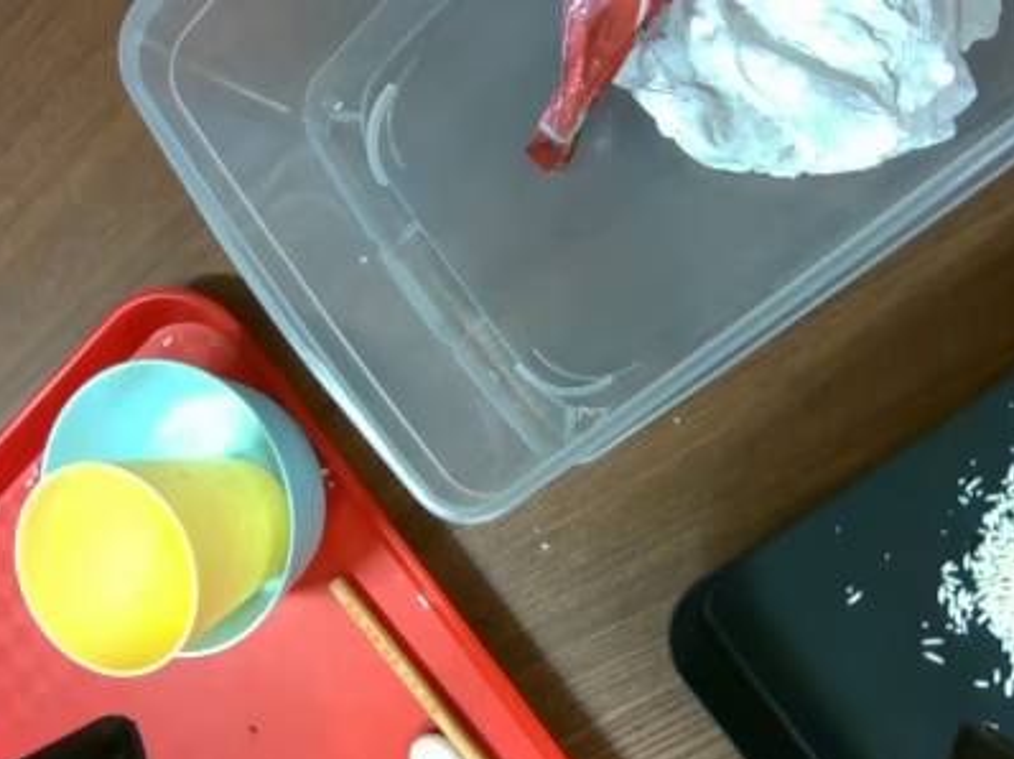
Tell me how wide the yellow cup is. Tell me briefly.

Just about 9.0 cm.

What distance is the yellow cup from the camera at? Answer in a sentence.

It's 29.5 cm away.

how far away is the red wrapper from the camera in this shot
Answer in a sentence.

Its depth is about 28.2 cm.

